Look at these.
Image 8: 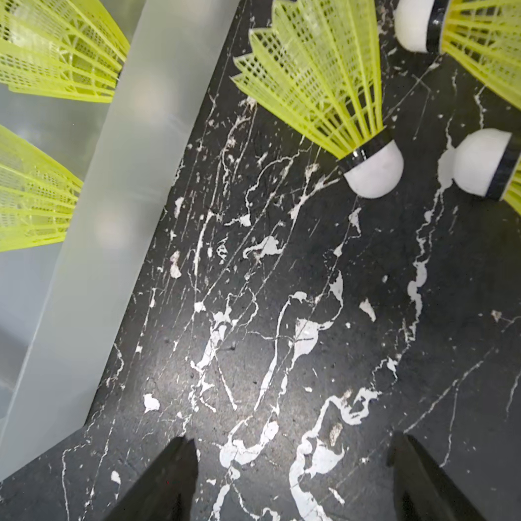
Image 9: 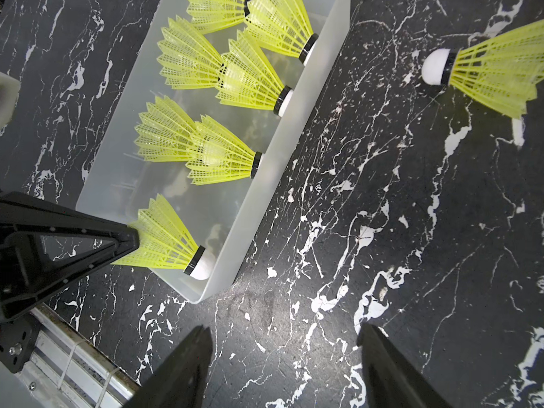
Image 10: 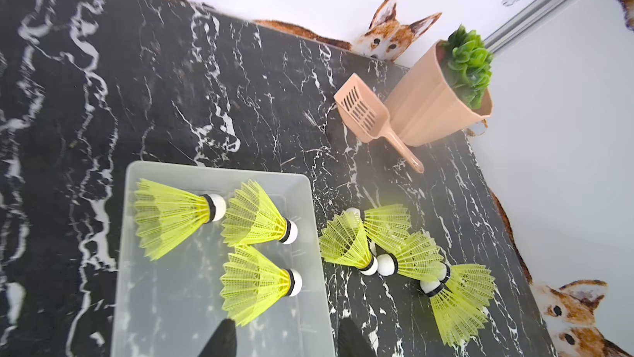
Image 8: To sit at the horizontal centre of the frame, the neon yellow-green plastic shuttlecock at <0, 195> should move right.
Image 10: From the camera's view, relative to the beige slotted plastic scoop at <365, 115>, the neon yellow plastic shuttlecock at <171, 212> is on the left.
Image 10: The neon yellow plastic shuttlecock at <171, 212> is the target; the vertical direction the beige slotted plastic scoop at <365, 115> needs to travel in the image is down.
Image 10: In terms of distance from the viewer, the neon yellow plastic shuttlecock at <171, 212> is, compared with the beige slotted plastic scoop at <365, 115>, closer.
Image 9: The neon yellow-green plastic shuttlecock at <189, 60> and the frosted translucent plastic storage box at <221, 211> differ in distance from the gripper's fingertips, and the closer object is the frosted translucent plastic storage box.
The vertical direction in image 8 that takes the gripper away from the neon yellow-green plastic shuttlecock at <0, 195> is down.
